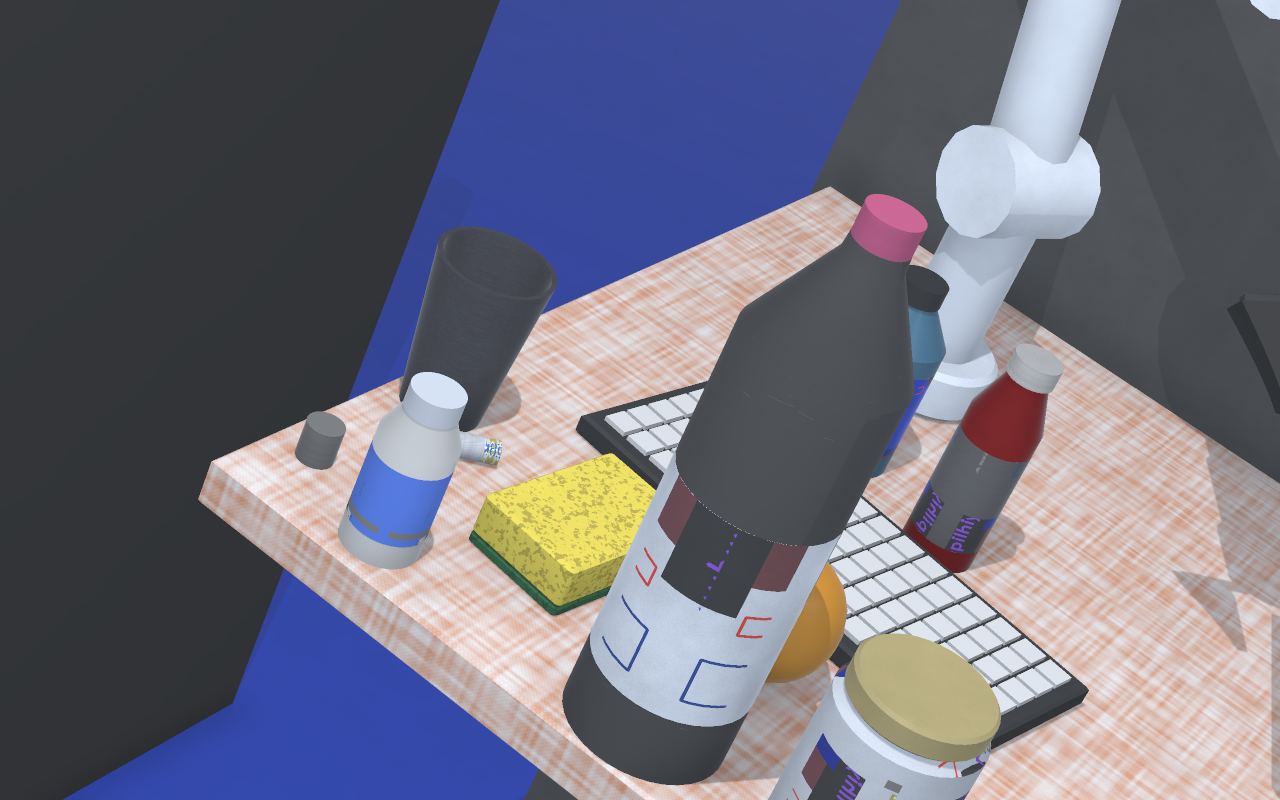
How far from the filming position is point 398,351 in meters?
3.005

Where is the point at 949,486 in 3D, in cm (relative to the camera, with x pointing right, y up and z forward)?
(18.0, -5.0, 147.6)

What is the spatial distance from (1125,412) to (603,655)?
643mm

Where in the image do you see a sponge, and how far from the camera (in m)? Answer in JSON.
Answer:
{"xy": [565, 530], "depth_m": 1.332}

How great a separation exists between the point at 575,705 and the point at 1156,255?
684 millimetres

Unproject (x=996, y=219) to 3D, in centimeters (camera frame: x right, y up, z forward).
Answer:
(21.9, 11.1, 156.1)

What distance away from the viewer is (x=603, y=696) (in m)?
1.232

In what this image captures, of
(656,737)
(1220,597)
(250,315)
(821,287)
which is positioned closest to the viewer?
(821,287)

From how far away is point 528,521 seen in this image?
132.6 centimetres

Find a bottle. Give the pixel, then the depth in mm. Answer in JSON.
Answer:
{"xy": [751, 507], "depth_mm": 1156}

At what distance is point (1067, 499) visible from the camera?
5.332 ft

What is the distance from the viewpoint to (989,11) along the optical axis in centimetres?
177.1

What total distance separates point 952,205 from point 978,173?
30 mm

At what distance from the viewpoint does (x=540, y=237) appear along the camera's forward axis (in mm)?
3361

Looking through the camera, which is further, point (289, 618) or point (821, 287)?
point (289, 618)

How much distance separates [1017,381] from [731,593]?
0.328m

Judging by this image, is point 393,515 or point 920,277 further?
point 920,277

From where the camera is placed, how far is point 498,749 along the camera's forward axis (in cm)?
248.6

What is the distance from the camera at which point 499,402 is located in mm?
1471
